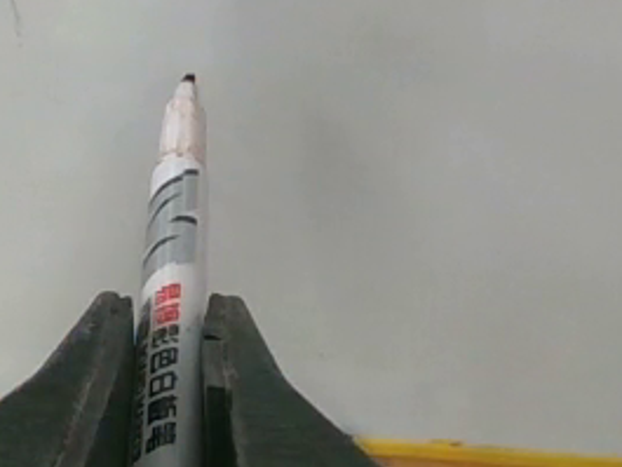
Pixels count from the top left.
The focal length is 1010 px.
From the lens, point column 266, row 163 is about 26.0 cm away.
In camera coordinates, point column 552, row 120 has a depth of 25.1 cm.
Of point column 350, row 242 and point column 179, row 139, the more distant from the viewpoint is point column 350, row 242.
Taking depth into account, point column 137, row 71 and point column 350, row 242 are 7.3 cm apart.
The real-world distance between point column 266, row 163 and point column 552, row 120 is approximately 7.1 cm.
